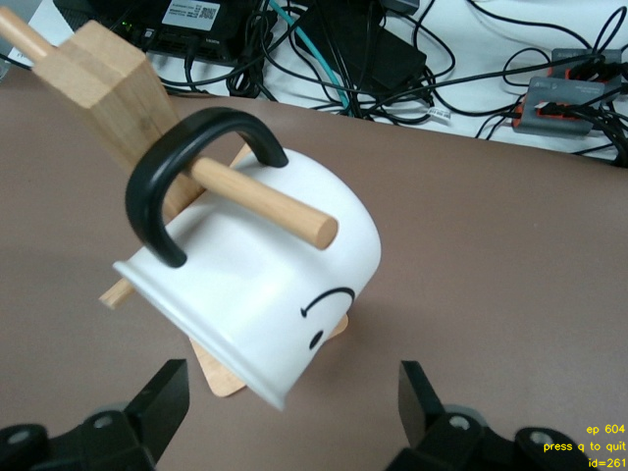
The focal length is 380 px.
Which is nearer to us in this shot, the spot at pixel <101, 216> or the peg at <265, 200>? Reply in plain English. Should be the peg at <265, 200>.
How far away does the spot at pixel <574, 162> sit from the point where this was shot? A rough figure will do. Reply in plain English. Roughly 49 centimetres from the viewpoint.
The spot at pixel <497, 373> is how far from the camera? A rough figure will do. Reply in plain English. The spot at pixel <497, 373> sits about 40 centimetres away.
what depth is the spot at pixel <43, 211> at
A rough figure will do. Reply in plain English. The spot at pixel <43, 211> sits about 47 centimetres away.
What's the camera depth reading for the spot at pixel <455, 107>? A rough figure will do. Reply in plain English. Roughly 53 centimetres.
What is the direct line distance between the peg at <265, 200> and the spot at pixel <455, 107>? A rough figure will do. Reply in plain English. About 50 centimetres.
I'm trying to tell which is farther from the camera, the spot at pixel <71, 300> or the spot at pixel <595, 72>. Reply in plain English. The spot at pixel <595, 72> is farther.
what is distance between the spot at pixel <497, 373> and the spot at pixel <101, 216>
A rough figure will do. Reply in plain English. Around 49 centimetres, point to point.
